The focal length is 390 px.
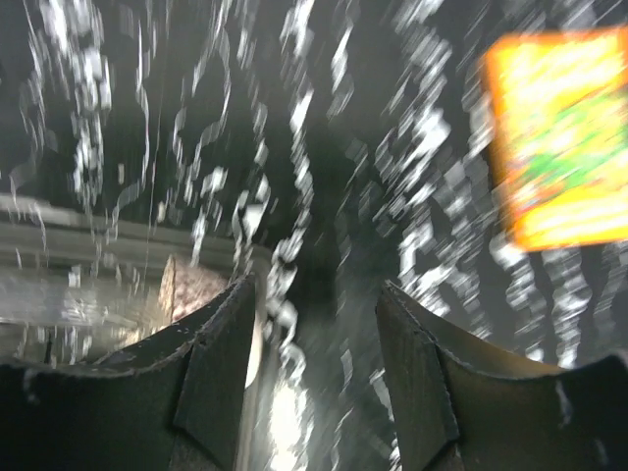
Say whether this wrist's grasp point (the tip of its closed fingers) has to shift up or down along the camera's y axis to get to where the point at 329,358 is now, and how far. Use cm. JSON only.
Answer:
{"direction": "down", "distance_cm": 8.6}

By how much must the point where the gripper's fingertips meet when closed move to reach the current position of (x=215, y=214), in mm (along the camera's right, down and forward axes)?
(-90, -42, 194)

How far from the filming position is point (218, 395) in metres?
0.095

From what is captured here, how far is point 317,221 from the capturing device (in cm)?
35.2

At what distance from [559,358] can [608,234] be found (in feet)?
0.413

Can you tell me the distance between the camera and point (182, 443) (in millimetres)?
72

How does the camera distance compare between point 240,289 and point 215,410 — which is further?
point 240,289

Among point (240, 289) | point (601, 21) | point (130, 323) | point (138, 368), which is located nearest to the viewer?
point (138, 368)

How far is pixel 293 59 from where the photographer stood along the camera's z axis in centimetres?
36.4

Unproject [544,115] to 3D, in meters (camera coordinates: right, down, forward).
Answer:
(0.215, -0.118, 0.361)

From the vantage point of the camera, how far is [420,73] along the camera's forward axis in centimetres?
37.7

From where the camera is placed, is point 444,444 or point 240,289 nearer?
point 444,444

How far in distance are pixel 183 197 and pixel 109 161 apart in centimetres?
7.2

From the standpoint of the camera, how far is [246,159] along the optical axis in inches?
13.80

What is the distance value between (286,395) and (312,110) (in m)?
0.261

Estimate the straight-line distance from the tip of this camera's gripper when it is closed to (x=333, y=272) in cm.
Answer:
20.1

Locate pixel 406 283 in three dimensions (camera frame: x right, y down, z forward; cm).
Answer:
(8.2, 4.0, 35.5)

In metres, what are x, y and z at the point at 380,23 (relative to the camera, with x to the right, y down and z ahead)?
(0.062, -0.215, 0.378)

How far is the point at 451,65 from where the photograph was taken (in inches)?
15.02

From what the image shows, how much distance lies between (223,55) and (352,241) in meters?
0.212

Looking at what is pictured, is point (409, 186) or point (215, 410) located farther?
point (409, 186)

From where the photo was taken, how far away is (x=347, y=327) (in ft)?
1.134

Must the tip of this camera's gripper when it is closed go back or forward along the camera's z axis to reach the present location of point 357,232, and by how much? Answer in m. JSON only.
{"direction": "forward", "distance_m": 0.206}

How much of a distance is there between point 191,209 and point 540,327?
34.4cm

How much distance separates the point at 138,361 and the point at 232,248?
0.892ft

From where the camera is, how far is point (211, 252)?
0.339 meters

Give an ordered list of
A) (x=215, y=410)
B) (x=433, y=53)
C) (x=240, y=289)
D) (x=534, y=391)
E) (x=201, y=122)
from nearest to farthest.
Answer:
(x=534, y=391), (x=215, y=410), (x=240, y=289), (x=201, y=122), (x=433, y=53)
